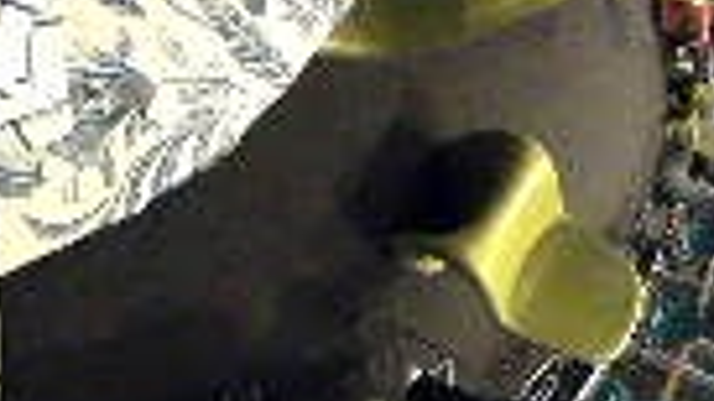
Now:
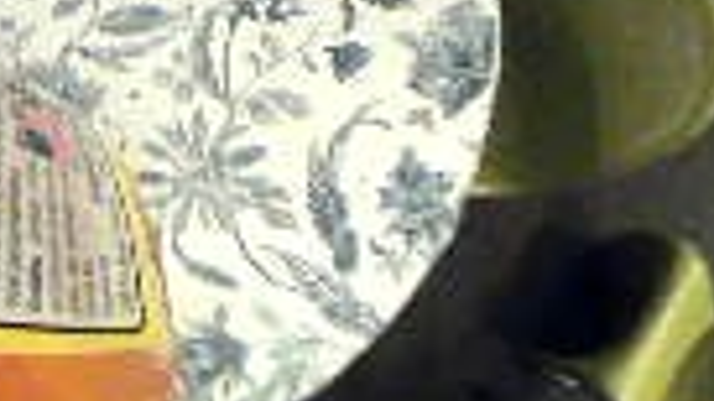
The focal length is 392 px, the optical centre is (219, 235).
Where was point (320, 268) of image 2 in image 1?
[231, 7]
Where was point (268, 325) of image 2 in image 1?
[176, 60]
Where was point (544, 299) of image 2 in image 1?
[397, 191]
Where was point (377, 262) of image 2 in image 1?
[285, 12]
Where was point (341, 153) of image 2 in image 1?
out of view
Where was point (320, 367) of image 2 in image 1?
[231, 116]
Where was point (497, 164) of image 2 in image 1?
[368, 27]
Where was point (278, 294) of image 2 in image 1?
[188, 27]
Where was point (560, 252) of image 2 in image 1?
[412, 149]
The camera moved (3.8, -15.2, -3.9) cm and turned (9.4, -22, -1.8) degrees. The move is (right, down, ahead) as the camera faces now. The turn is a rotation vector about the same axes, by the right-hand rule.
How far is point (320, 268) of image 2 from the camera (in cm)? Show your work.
Match in image 1: (231, 7)
Lens distortion: too large to triangulate
Estimated depth: about 30.8 cm
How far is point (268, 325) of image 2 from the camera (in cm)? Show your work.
Match in image 1: (176, 60)
Lens distortion: too large to triangulate
Estimated depth: about 31.2 cm
